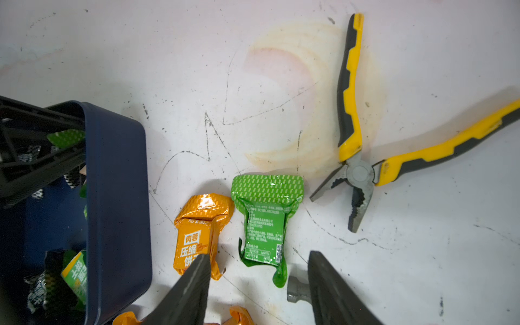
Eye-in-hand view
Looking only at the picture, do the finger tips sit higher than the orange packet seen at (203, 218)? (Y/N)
N.
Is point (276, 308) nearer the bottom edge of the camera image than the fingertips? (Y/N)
Y.
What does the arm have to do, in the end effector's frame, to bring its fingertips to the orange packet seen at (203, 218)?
Go 5 cm left, 4 cm down and 7 cm forward.
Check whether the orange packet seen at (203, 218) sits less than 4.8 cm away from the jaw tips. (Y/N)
N
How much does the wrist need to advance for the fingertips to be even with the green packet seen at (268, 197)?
8 cm or so.
